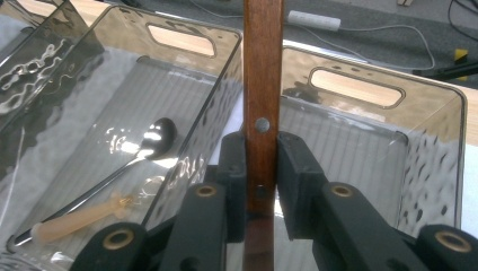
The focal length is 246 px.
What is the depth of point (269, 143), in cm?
8.4
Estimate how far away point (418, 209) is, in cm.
19.6
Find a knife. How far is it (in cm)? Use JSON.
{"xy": [262, 84], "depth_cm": 8.0}
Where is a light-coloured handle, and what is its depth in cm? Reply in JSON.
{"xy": [72, 221], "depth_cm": 22.3}
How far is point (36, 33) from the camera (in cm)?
25.0
